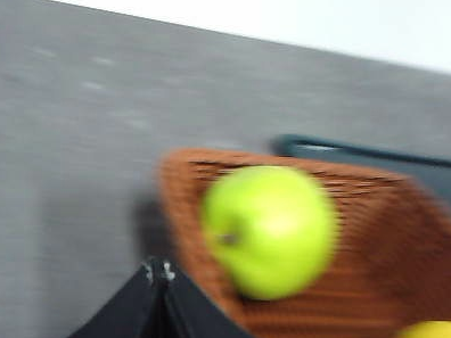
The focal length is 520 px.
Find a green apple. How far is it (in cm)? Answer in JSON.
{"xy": [269, 216], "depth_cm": 25.6}
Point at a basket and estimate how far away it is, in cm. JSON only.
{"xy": [408, 266], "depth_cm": 33.3}
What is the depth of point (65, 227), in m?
0.327
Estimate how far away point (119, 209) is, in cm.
35.6
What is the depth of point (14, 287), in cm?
27.7
